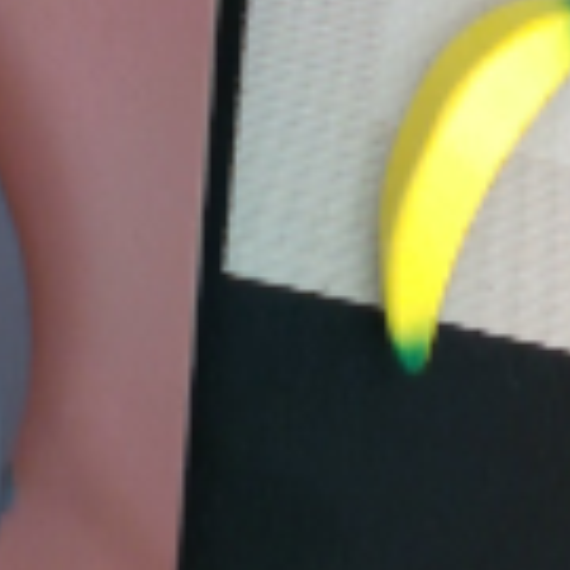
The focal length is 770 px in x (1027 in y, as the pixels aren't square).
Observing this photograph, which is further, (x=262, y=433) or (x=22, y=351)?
(x=262, y=433)

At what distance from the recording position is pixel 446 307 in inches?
9.77

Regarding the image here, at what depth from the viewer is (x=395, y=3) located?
22.1cm

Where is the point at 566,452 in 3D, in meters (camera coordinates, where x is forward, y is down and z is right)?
(0.268, 0.042, 0.094)

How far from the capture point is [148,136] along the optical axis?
0.190 meters

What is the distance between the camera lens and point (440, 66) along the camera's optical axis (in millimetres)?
221

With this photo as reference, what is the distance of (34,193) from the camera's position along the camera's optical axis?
188mm

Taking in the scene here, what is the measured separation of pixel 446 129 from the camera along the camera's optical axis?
215 mm

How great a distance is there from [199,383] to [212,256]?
32 mm

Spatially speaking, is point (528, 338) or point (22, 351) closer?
point (22, 351)

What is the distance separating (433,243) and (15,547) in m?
0.133

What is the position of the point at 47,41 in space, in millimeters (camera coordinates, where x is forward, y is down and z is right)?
(181, -44, -57)

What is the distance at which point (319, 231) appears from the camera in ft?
0.775

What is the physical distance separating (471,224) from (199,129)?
9.5 cm

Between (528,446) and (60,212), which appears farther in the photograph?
(528,446)

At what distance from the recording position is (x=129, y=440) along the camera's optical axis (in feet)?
0.672

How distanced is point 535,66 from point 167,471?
0.423 feet

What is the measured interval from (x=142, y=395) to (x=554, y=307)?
134 millimetres

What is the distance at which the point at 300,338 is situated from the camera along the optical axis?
0.806 feet

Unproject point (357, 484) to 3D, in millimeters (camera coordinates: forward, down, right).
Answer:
(261, 50, 24)

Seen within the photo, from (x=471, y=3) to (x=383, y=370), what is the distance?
0.289 feet
